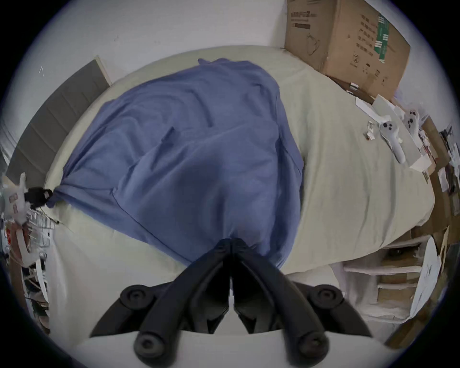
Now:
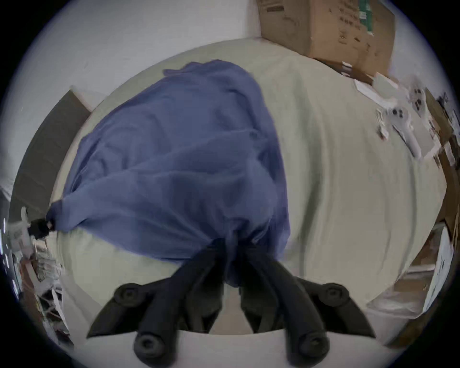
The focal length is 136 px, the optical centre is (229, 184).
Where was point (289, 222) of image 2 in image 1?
[290, 167]
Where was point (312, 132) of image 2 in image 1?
[309, 121]
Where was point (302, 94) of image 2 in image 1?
[307, 98]
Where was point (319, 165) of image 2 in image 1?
[312, 140]
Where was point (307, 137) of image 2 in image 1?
[305, 123]
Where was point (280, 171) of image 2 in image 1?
[285, 138]
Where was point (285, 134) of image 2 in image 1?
[290, 119]
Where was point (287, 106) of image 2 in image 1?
[294, 103]
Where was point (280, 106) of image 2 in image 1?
[289, 102]
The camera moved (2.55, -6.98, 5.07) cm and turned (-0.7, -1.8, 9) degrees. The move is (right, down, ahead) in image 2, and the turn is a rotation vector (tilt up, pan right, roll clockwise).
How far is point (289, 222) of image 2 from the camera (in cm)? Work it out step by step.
Match in image 1: (290, 167)
Lens distortion: too large to triangulate
Depth ≈ 11.0 cm
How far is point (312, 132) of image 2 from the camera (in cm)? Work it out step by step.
Match in image 1: (309, 121)
Lens distortion: too large to triangulate
Depth ≈ 14.1 cm
